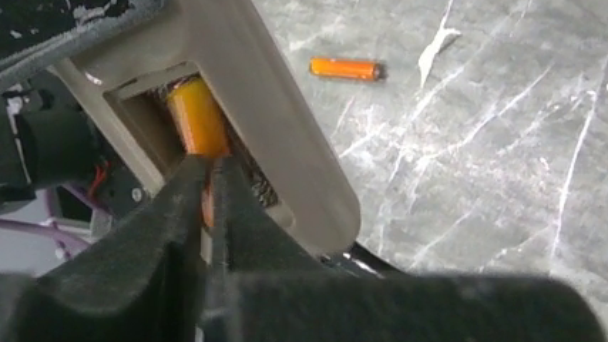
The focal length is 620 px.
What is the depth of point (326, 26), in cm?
36.3
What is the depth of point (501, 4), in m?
0.30
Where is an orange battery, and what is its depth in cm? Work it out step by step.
Location: (353, 69)
Opposite edges: (309, 67), (382, 71)
Span in the image = √((382 − 309)² + (71 − 67)²) = 73 px
Actual span ≈ 4.3 cm
Depth = focal length × actual span / span in the image = 620 × 4.3 / 73 = 36.5 cm
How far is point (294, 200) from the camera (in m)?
0.15
